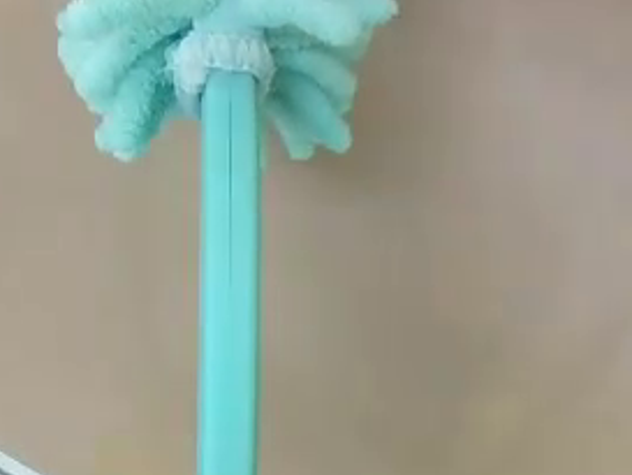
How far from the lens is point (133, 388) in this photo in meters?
0.35

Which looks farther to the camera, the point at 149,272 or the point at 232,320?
the point at 149,272

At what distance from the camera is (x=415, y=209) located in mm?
323

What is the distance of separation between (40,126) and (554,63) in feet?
0.70

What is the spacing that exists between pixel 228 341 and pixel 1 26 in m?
0.28

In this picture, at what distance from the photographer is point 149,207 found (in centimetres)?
34.3

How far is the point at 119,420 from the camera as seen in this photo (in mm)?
356

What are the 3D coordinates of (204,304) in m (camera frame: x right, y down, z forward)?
(-0.017, 0.010, 0.126)

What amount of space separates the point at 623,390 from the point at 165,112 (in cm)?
23.9

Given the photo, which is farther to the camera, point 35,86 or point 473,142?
point 35,86

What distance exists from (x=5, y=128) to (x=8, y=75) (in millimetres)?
24

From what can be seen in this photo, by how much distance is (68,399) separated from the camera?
360 mm

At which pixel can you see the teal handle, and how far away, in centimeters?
(225, 348), 12.4 centimeters

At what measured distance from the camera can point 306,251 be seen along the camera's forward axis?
33.3 cm

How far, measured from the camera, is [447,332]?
1.069 feet

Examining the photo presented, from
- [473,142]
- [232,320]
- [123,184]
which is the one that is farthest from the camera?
[123,184]

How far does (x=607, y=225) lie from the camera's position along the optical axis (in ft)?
1.02

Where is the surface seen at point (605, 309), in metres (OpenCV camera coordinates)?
(0.114, 0.025, 0.313)
